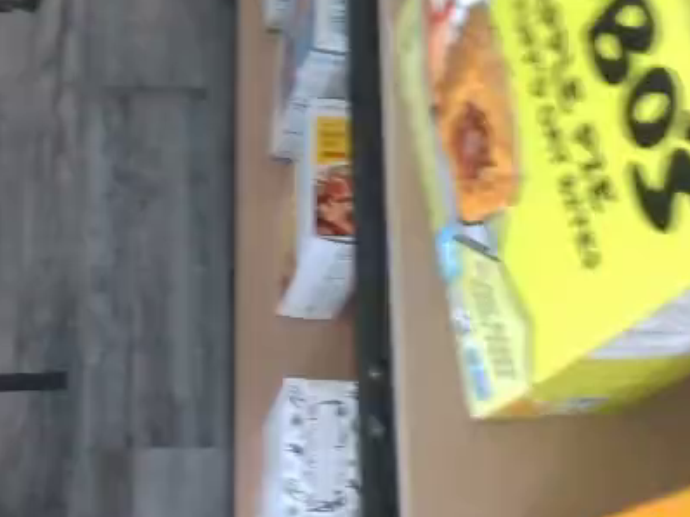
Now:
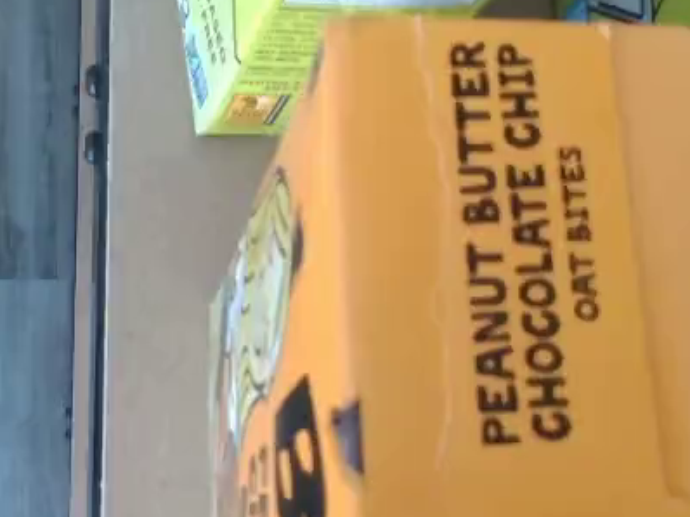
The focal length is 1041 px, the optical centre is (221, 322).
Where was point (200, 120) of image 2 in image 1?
[477, 408]
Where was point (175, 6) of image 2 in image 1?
[449, 319]
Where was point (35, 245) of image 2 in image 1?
[193, 417]
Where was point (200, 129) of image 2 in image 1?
[476, 414]
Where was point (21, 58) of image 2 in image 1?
[179, 246]
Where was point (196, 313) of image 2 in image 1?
out of view
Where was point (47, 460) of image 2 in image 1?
out of view
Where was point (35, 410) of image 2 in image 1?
out of view
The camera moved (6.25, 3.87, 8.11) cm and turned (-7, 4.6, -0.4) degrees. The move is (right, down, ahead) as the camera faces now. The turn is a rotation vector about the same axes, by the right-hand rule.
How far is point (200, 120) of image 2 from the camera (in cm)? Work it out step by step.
In image 1: (477, 408)
Lens distortion: small
With the camera's turn undone = (477, 408) rotated by (7, -4.6, 0.4) degrees = (389, 282)
Shift in x = 389 - 200 = 189 px
Pixels from centre = 389 - 221 = 168 px
Depth = (focal length * move right - pixels from centre * move ahead) / shift = (1041 * 6.25 - 168 * 8.11) / 189 = (6506.25 - 1362.48) / 189 = 5143.77 / 189 = 27.2 cm
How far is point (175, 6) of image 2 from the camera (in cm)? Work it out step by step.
In image 1: (449, 319)
Lens distortion: small
With the camera's turn undone = (449, 319) rotated by (7, -4.6, 0.4) degrees = (365, 193)
Shift in x = 365 - 175 = 190 px
Pixels from centre = 365 - 221 = 144 px
Depth = (focal length * move right - pixels from centre * move ahead) / shift = (1041 * 6.25 - 144 * 8.11) / 190 = (6506.25 - 1167.84) / 190 = 5338.41 / 190 = 28.1 cm
